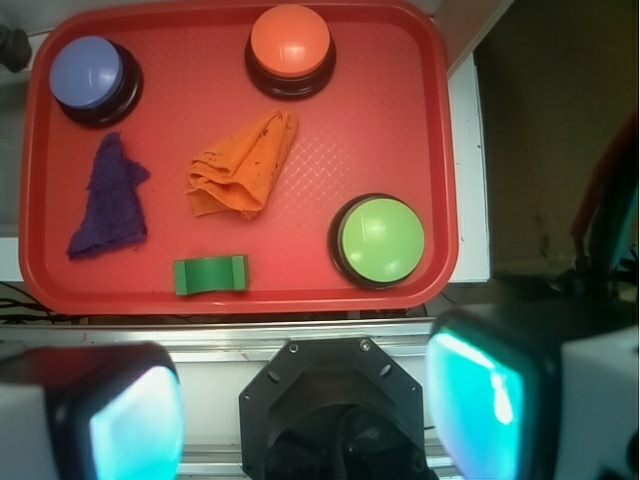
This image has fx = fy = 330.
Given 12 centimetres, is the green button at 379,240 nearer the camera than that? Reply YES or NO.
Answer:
NO
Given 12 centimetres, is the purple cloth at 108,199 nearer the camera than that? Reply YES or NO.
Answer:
NO
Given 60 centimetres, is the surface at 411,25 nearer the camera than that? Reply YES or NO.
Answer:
YES
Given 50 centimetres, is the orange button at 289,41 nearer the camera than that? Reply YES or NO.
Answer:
YES
